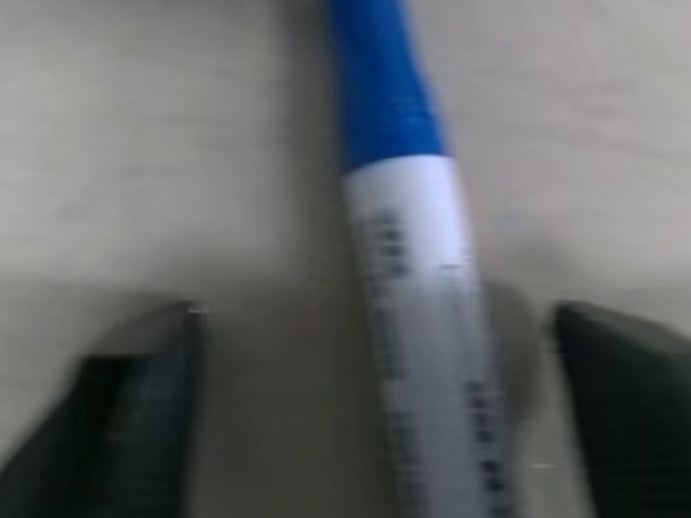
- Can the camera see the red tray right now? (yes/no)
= no
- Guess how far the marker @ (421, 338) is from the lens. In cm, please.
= 9.4
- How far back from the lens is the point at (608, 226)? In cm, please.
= 11.3
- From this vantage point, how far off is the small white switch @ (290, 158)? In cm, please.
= no small white switch in view
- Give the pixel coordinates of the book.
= not in frame
